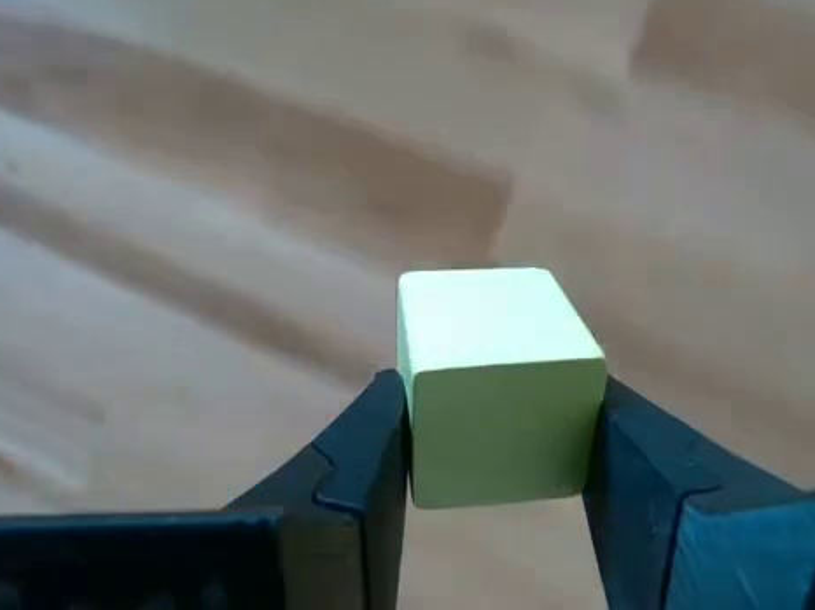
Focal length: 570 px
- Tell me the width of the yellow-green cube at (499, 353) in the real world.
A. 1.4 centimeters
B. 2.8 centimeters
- B. 2.8 centimeters
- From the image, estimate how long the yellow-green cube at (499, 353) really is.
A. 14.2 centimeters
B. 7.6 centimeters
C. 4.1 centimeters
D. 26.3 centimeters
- C. 4.1 centimeters
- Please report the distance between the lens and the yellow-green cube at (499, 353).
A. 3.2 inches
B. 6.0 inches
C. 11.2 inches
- A. 3.2 inches
